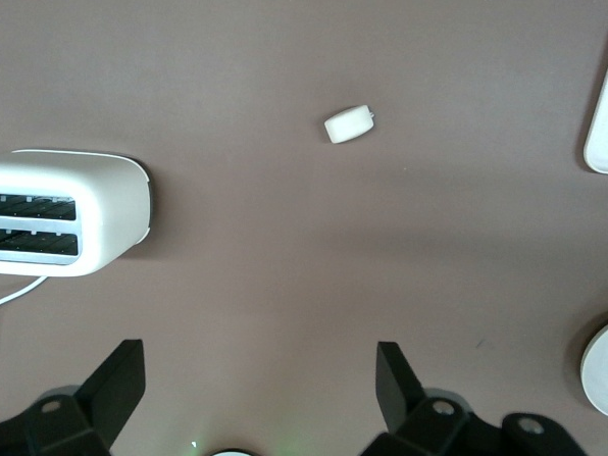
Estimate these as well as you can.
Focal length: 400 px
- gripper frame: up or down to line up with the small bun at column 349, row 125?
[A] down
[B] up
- B
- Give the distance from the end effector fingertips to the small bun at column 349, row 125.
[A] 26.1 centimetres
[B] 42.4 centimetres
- B
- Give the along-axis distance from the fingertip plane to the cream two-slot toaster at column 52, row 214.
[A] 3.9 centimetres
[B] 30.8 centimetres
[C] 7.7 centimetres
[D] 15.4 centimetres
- B
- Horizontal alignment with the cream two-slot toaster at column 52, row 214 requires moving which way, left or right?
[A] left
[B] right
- A
